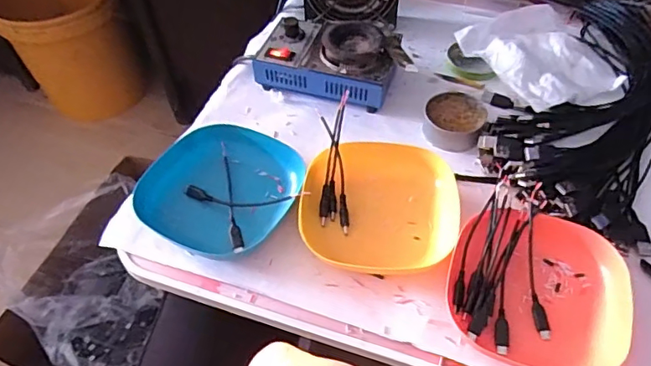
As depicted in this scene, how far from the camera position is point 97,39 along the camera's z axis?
1.227m

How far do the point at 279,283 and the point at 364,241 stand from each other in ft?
0.278

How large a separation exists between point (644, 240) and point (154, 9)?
1.023 metres

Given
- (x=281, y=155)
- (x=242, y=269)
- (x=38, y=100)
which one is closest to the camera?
(x=242, y=269)

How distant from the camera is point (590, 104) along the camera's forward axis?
0.569 m

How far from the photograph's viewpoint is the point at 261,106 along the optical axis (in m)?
0.594

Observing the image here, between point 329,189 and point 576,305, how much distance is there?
0.235 meters

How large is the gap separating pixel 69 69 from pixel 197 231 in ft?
3.311

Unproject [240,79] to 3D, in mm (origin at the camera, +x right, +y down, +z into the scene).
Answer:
(-101, -122, 621)

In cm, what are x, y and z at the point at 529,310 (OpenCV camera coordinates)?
(16.7, 10.4, 41.8)

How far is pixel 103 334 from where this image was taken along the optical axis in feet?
2.539

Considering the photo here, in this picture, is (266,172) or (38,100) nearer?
(266,172)

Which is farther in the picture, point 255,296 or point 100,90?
point 100,90

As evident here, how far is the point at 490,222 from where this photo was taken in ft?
1.464

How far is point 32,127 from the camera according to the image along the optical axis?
1.397 metres

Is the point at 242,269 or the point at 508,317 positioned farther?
the point at 242,269

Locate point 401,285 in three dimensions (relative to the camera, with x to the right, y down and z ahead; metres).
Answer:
(0.065, 0.087, 0.442)

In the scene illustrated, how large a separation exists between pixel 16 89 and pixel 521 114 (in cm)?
139.7

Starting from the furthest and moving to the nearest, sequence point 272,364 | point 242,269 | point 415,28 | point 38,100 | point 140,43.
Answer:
point 38,100 > point 140,43 > point 415,28 > point 242,269 > point 272,364

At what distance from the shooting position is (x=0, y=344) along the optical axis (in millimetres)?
755

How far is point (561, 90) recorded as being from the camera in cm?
56.4

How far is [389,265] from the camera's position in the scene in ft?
1.496

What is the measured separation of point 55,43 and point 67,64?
5.5 cm
